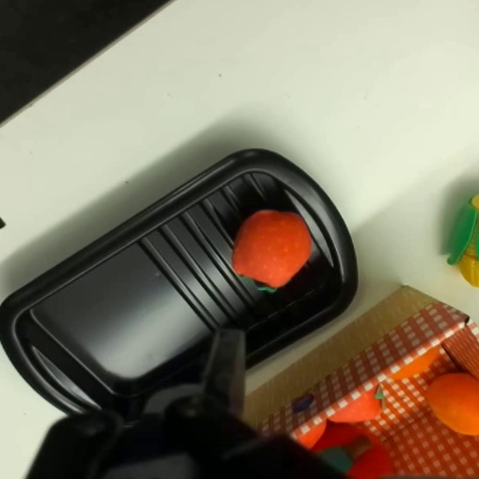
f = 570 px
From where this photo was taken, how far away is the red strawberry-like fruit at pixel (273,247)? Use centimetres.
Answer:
37.7 cm.
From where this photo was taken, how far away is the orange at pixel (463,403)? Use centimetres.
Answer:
47.0 cm.
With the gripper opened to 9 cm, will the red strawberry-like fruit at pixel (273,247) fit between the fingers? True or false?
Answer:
True
